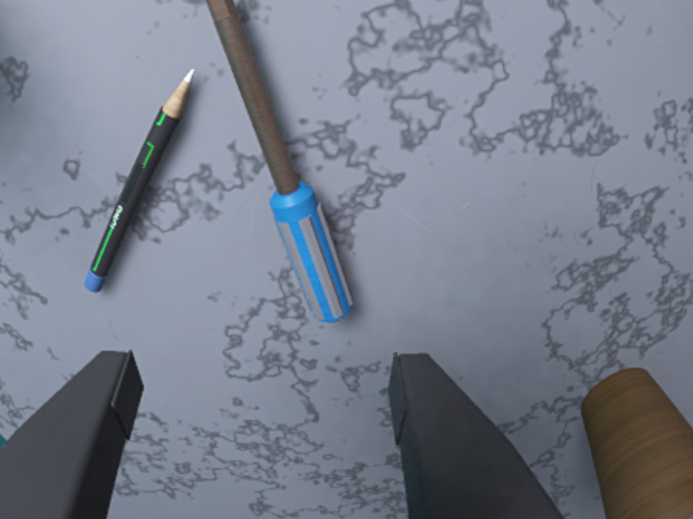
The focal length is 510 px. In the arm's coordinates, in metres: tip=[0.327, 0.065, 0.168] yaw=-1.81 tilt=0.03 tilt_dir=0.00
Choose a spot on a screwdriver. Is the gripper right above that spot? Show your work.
Screwdriver: pixel (291, 195)
Going straight down, the gripper lands at: (283, 168)
Offset right in the picture ≈ 0.003 m
Offset up in the picture ≈ -0.011 m
Picture right, in the arm's axes = (cos(yaw), sin(yaw)) = (cos(-1.81), sin(-1.81)) = (-0.237, -0.972)
Picture up, in the arm's axes = (-sin(yaw), cos(yaw)) = (0.972, -0.237)
Move = offset right × picture right + offset up × picture up = 0.003 × (-0.237, -0.972) + (-0.011) × (0.972, -0.237) = (-0.011, 0.000) m
Target = tip + move = (0.327, 0.065) + (-0.011, 0.000) = (0.316, 0.065) m
Length of the move = √((-0.011)² + 0.000²) = 0.011 m
Lined up (within 0.02 m)? 0.011 < 0.02, so yes
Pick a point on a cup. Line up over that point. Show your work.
Cup: pixel (645, 457)
Going straight down, the gripper lands at: (283, 168)
Offset right in the picture ≈ 0.195 m
Offset up in the picture ≈ -0.139 m
Picture right, in the arm's axes = (cos(yaw), sin(yaw)) = (cos(-1.81), sin(-1.81)) = (-0.237, -0.972)
Picture up, in the arm's axes = (-sin(yaw), cos(yaw)) = (0.972, -0.237)
Move = offset right × picture right + offset up × picture up = 0.195 × (-0.237, -0.972) + (-0.139) × (0.972, -0.237) = (-0.181, -0.157) m
Target = tip + move = (0.327, 0.065) + (-0.181, -0.157) = (0.146, -0.092) m
Length of the move = √((-0.181)² + (-0.157)²) = 0.240 m
Lined up before the move (within 0.02 m)? 0.240 ≥ 0.02, so no
